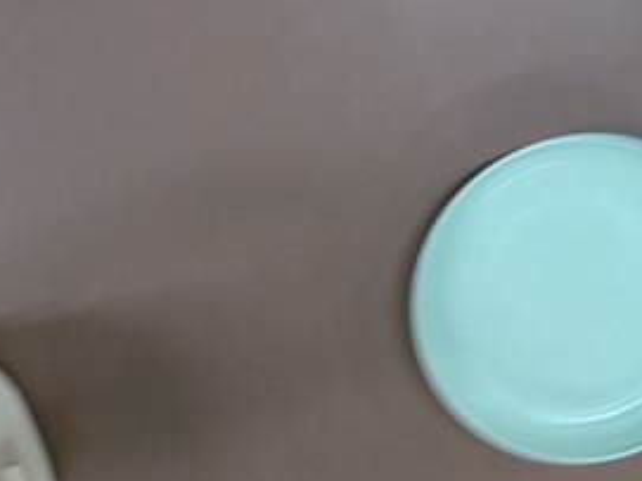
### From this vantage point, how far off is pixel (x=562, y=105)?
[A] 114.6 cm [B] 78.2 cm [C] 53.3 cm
[C]

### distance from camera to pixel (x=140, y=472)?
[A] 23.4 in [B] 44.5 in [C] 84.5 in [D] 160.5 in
[A]

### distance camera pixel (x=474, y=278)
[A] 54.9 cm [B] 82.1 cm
[A]

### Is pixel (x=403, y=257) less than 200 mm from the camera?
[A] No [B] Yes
[A]

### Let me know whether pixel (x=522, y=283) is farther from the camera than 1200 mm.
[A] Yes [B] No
[B]

